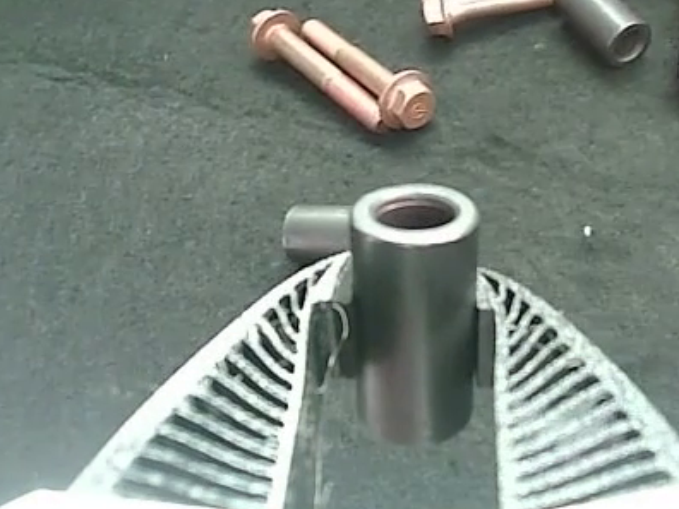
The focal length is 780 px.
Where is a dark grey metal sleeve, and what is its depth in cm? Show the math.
Position in the image: (604, 21)
Edge pixels: (582, 39), (621, 0)
Span in pixels = sqrt((621 - 582)^2 + (39 - 0)^2) = 55 px
Physical span ≈ 1.9 cm
Depth = focal length * physical span / span in pixels = 780 * 1.9 / 55 = 26.9 cm
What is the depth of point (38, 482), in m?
0.235
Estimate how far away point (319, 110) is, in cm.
31.4
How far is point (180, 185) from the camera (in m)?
0.305
